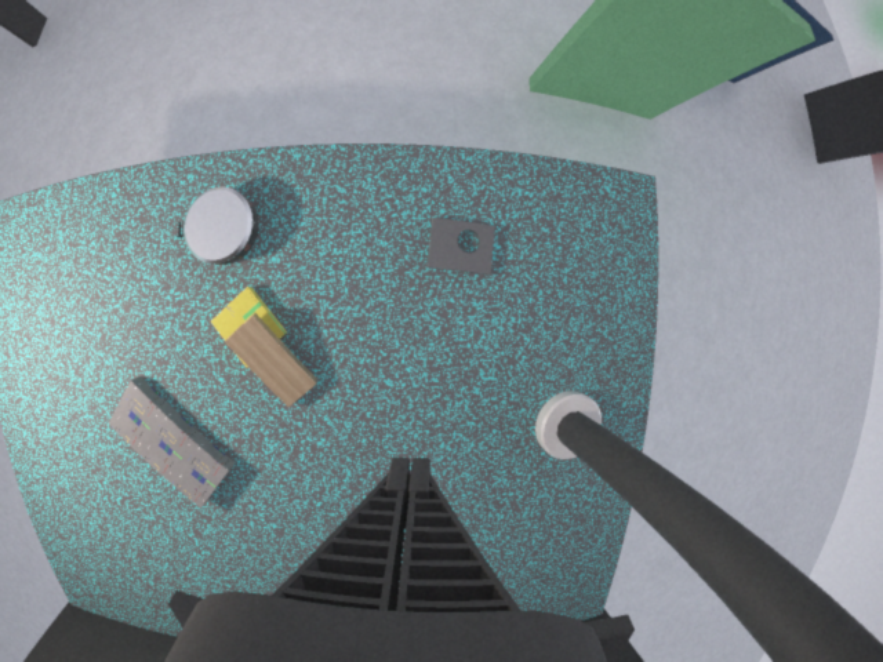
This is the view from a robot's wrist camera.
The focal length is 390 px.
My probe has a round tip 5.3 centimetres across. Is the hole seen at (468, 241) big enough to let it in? no
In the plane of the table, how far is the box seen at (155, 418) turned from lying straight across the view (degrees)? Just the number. 42
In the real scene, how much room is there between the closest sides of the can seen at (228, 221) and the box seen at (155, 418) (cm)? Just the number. 17.7
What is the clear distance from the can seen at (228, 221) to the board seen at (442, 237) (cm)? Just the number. 19.5
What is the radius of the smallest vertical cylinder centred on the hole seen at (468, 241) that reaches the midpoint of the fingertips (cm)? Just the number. 15.4
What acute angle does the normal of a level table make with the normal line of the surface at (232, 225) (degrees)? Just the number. 0
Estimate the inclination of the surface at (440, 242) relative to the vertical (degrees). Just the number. 90
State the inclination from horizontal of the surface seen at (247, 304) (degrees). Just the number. 1
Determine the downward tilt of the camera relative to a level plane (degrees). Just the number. 78
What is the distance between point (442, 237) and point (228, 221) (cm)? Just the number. 23.7
